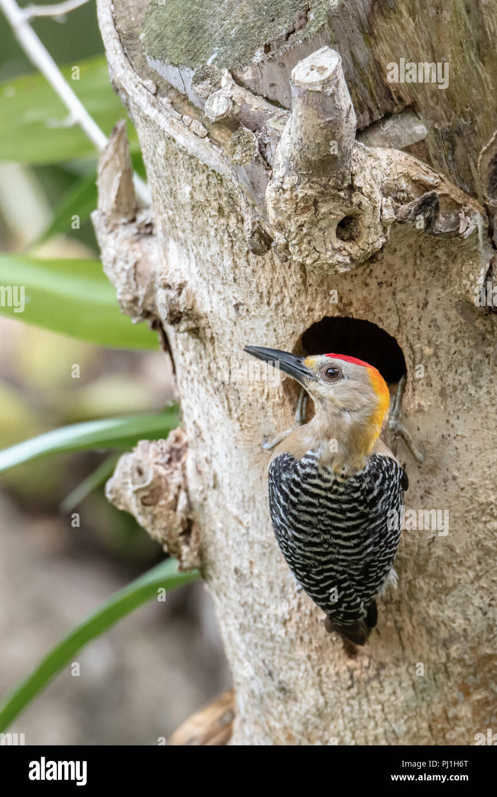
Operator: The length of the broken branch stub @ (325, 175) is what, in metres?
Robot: About 0.081 m.
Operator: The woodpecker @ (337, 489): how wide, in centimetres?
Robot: About 6.2 cm.
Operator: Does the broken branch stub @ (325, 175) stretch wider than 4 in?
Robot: No.
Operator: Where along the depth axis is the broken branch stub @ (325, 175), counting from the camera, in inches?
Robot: About 15.3 in.
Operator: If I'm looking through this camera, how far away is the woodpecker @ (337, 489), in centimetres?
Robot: About 48.5 cm.
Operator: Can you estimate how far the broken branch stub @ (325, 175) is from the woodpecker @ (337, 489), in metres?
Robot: About 0.157 m.
